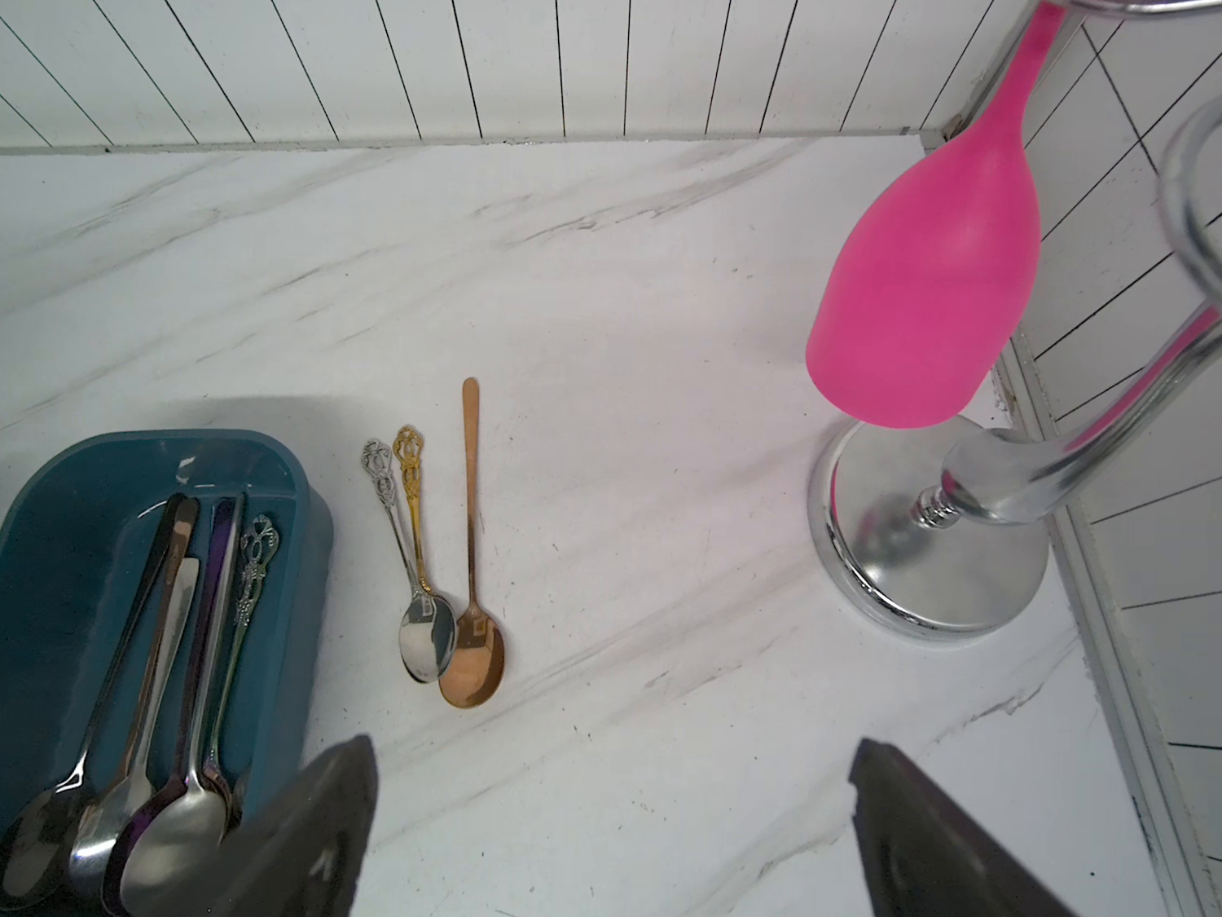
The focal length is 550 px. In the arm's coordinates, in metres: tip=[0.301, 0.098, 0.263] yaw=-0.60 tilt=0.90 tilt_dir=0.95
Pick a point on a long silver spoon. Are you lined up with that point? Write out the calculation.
Long silver spoon: at (39, 836)
Going straight down, the gripper lands at: (605, 744)
Offset right in the picture: about -0.294 m
Offset up in the picture: about -0.042 m
Picture right, in the arm's axes = (cos(yaw), sin(yaw)) = (cos(-0.60), sin(-0.60)) = (0.825, -0.565)
Picture up, in the arm's axes = (-sin(yaw), cos(yaw)) = (0.565, 0.825)
Move = offset right * picture right + offset up * picture up = -0.294 * (0.825, -0.565) + (-0.042) * (0.565, 0.825) = (-0.266, 0.131) m
Target = tip + move = (0.301, 0.098) + (-0.266, 0.131) = (0.035, 0.229) m
Length of the move = sqrt((-0.266)^2 + 0.131^2) = 0.297 m
Lined up (within 0.02 m)? 0.297 >= 0.02, so no
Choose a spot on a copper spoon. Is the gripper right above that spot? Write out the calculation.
Copper spoon: at (473, 676)
Going straight down, the gripper lands at: (605, 744)
Offset right in the picture: about -0.075 m
Offset up in the picture: about 0.032 m
Picture right, in the arm's axes = (cos(yaw), sin(yaw)) = (cos(-0.60), sin(-0.60)) = (0.825, -0.565)
Picture up, in the arm's axes = (-sin(yaw), cos(yaw)) = (0.565, 0.825)
Move = offset right * picture right + offset up * picture up = -0.075 * (0.825, -0.565) + 0.032 * (0.565, 0.825) = (-0.044, 0.069) m
Target = tip + move = (0.301, 0.098) + (-0.044, 0.069) = (0.257, 0.167) m
Length of the move = sqrt((-0.044)^2 + 0.069^2) = 0.082 m
Lined up (within 0.02 m)? 0.082 >= 0.02, so no
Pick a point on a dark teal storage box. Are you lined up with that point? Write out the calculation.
Dark teal storage box: at (55, 592)
Going straight down, the gripper lands at: (605, 744)
Offset right in the picture: about -0.322 m
Offset up in the picture: about 0.073 m
Picture right, in the arm's axes = (cos(yaw), sin(yaw)) = (cos(-0.60), sin(-0.60)) = (0.825, -0.565)
Picture up, in the arm's axes = (-sin(yaw), cos(yaw)) = (0.565, 0.825)
Move = offset right * picture right + offset up * picture up = -0.322 * (0.825, -0.565) + 0.073 * (0.565, 0.825) = (-0.224, 0.242) m
Target = tip + move = (0.301, 0.098) + (-0.224, 0.242) = (0.077, 0.340) m
Length of the move = sqrt((-0.224)^2 + 0.242^2) = 0.330 m
Lined up (within 0.02 m)? 0.330 >= 0.02, so no
